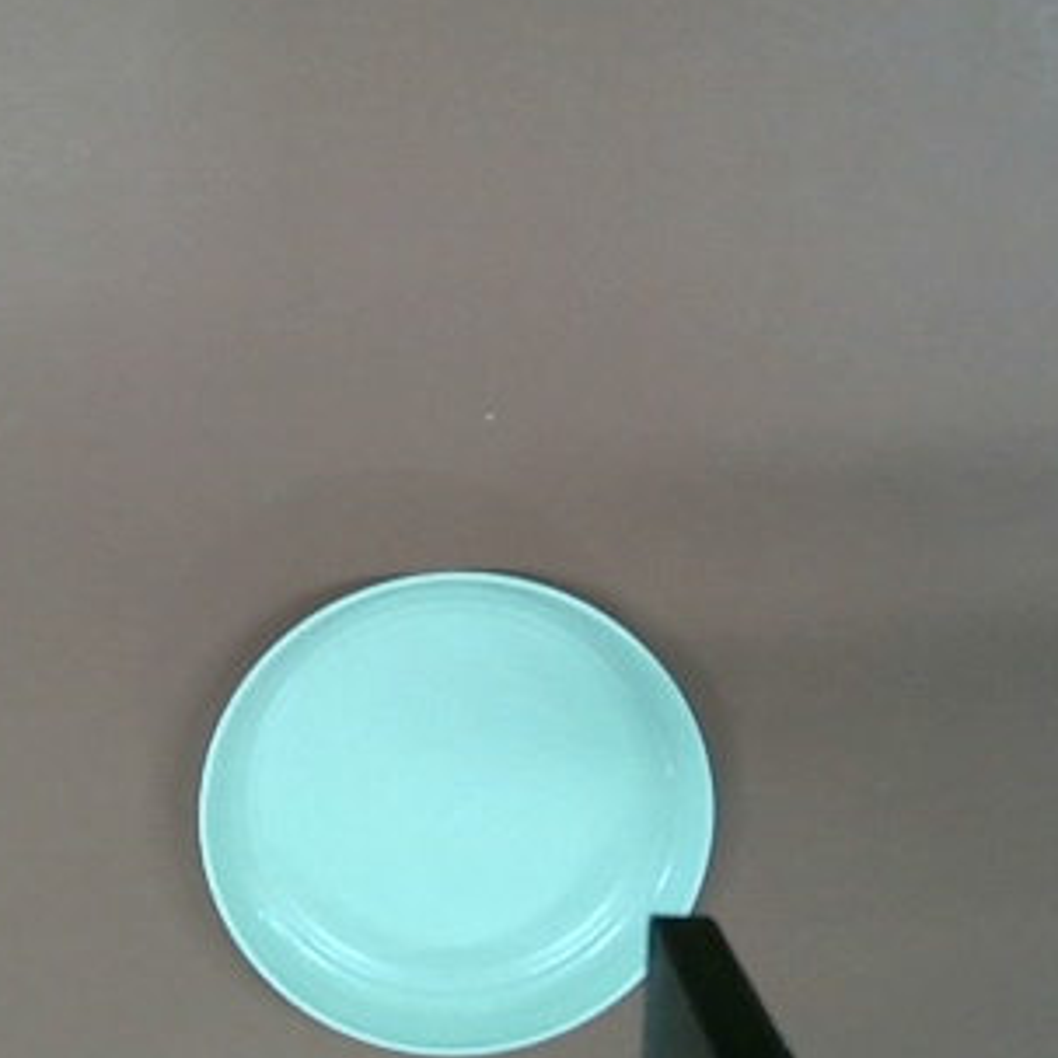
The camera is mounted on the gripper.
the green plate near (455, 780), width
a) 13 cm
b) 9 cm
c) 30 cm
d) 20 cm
d
